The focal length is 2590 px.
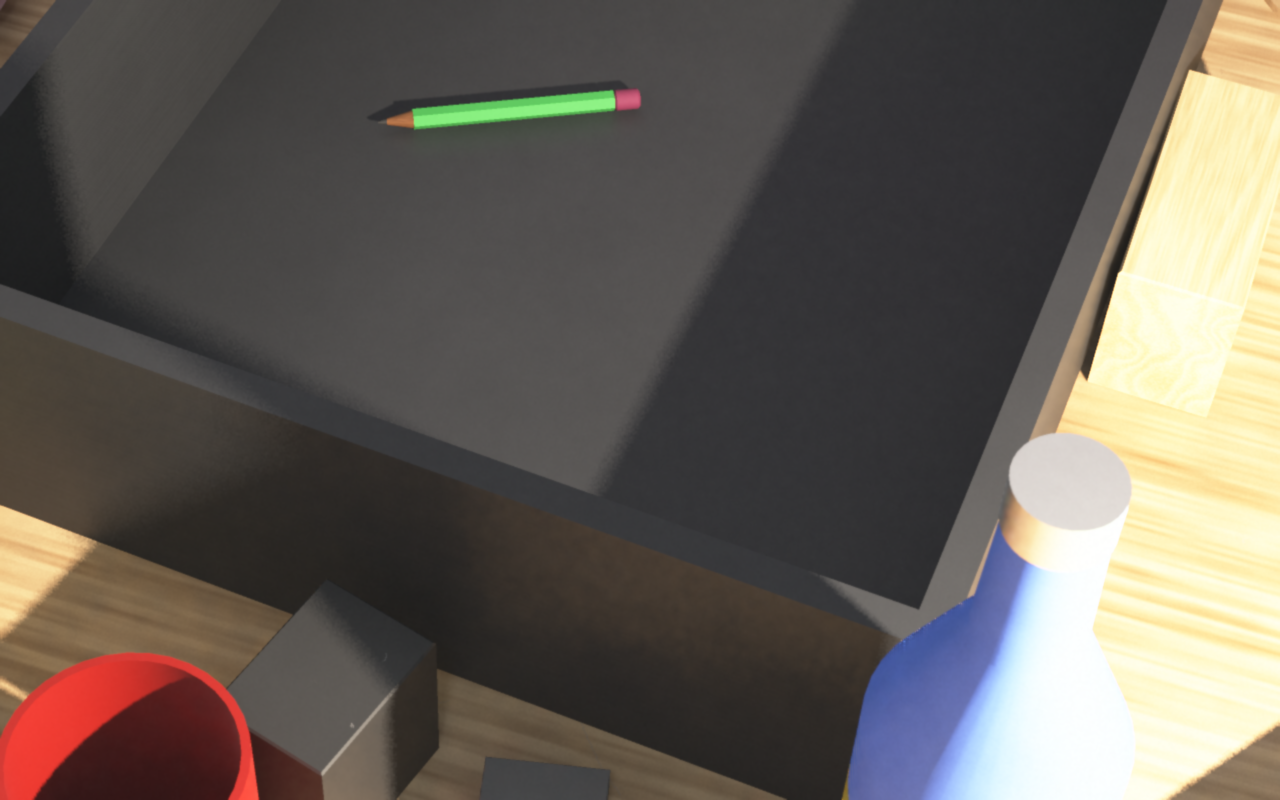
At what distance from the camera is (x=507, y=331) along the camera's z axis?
1.039m

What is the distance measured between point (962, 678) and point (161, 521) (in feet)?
1.210

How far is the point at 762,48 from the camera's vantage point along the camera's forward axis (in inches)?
45.16

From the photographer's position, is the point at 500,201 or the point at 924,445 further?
the point at 500,201

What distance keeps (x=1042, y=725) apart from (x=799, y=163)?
18.42 inches

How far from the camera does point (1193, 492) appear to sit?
1.008m

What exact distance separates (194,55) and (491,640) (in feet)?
1.036

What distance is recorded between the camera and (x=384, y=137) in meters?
1.103

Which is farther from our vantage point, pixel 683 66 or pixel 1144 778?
pixel 683 66

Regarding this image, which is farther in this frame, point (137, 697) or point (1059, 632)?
point (137, 697)

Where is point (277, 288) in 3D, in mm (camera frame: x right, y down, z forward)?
(-147, -45, 1047)

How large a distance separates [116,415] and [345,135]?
0.242m

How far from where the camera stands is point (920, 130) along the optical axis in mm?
1120

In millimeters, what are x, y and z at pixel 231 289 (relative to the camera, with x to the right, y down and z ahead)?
(-165, -45, 1046)

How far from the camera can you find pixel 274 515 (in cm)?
90.7

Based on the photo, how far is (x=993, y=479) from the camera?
856 mm

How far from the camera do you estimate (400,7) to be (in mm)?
1153
